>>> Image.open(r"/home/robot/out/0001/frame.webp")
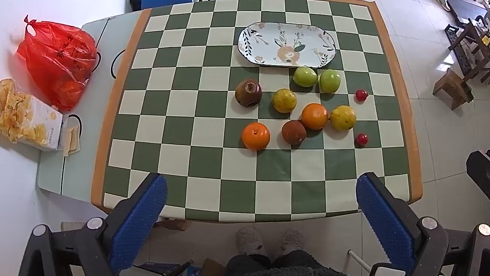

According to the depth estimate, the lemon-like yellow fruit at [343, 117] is 50 centimeters from the camera.
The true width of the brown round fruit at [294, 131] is 5 centimeters.
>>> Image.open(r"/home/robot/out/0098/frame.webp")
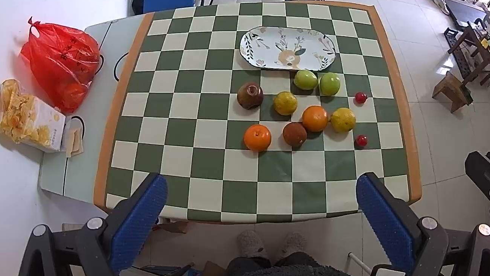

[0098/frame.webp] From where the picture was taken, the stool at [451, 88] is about 124 centimeters away.
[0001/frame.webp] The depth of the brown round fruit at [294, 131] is 50 centimeters.
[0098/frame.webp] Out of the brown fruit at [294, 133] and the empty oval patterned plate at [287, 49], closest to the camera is the brown fruit.
